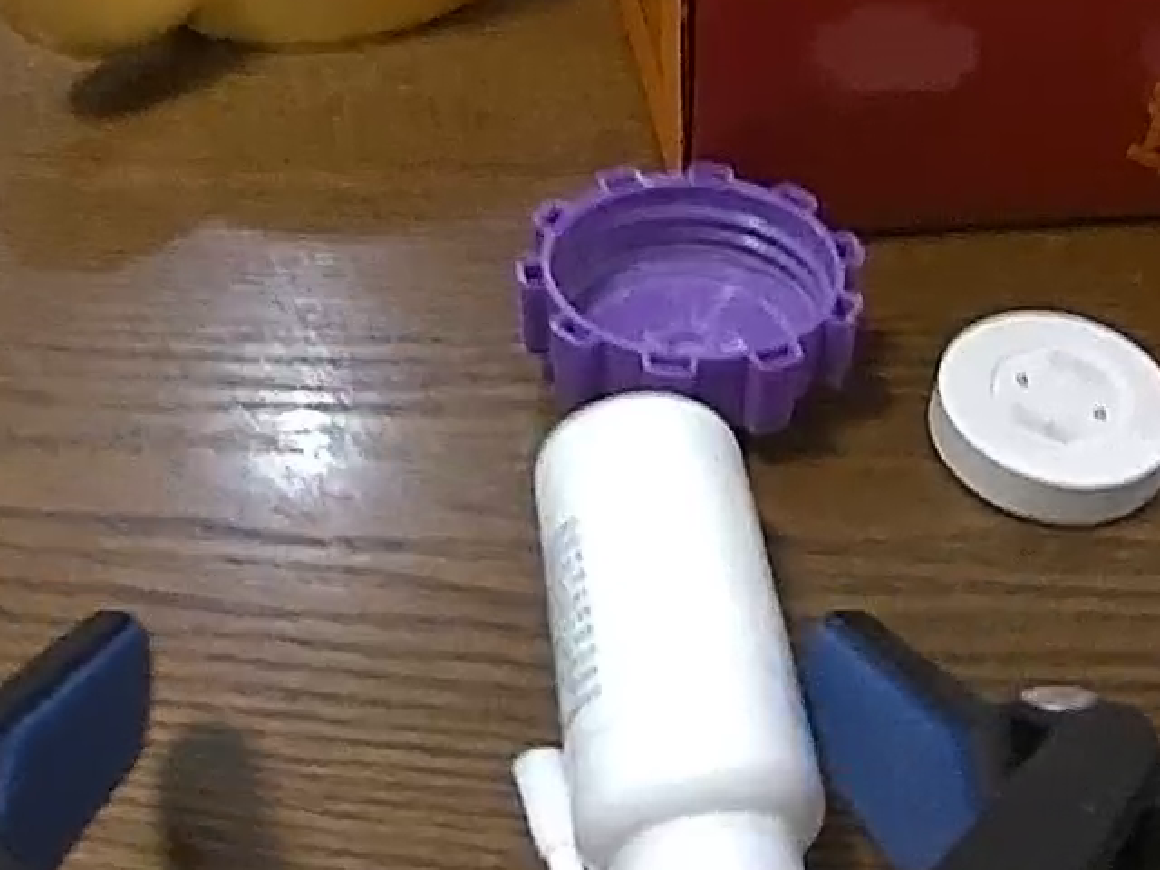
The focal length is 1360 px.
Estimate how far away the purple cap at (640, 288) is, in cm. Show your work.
Real size ≈ 5.5 cm
Endpoints: (516, 271), (864, 321)
Size in the image = √((864 - 516)² + (321 - 271)²) = 352 px
Depth = focal length × real size / size in the image = 1360 × 5.5 / 352 = 21.2 cm
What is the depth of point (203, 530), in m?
0.201
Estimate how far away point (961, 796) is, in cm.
10.5
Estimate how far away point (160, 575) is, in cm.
19.4
